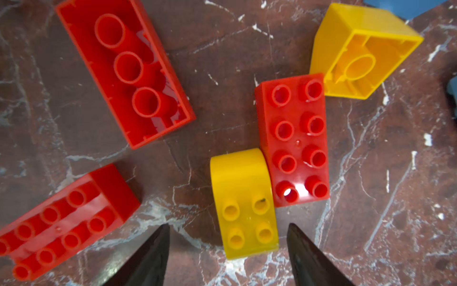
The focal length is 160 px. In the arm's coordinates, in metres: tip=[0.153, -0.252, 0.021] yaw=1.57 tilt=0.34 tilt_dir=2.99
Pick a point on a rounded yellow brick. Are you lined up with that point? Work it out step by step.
Rounded yellow brick: at (243, 200)
Spot straight below the gripper: (226, 235)
Error right in the picture ≈ 0.009 m
Error up in the picture ≈ 0.022 m
Picture right, in the arm's axes = (cos(yaw), sin(yaw)) = (cos(1.57), sin(1.57)) = (0.001, 1.000)
Picture up, in the arm's axes = (-sin(yaw), cos(yaw)) = (-1.000, 0.001)
Move = error right * picture right + error up * picture up = 0.009 * (0.001, 1.000) + 0.022 * (-1.000, 0.001) = (-0.022, 0.009) m
Target = tip + move = (0.153, -0.252) + (-0.022, 0.009) = (0.131, -0.243) m
Length of the move = sqrt((-0.022)^2 + 0.009^2) = 0.024 m
Lined up (within 0.02 m)? 0.024 >= 0.02, so no
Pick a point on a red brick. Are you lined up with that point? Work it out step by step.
Red brick: at (294, 138)
Spot straight below the gripper: (226, 235)
Error right in the picture ≈ 0.036 m
Error up in the picture ≈ 0.053 m
Picture right, in the arm's axes = (cos(yaw), sin(yaw)) = (cos(1.57), sin(1.57)) = (0.001, 1.000)
Picture up, in the arm's axes = (-sin(yaw), cos(yaw)) = (-1.000, 0.001)
Move = error right * picture right + error up * picture up = 0.036 * (0.001, 1.000) + 0.053 * (-1.000, 0.001) = (-0.053, 0.036) m
Target = tip + move = (0.153, -0.252) + (-0.053, 0.036) = (0.100, -0.216) m
Length of the move = sqrt((-0.053)^2 + 0.036^2) = 0.064 m
Lined up (within 0.02 m)? 0.064 >= 0.02, so no
